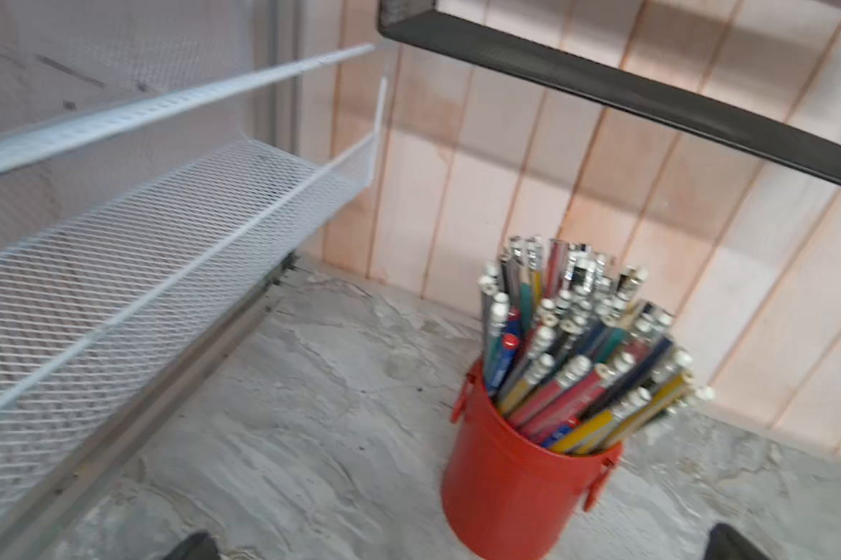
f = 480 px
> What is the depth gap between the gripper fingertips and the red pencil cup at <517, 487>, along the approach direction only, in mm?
Roughly 130 mm ahead of the tips.
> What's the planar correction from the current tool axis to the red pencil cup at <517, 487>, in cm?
Shift 3.0 cm to the right and 13.5 cm down.
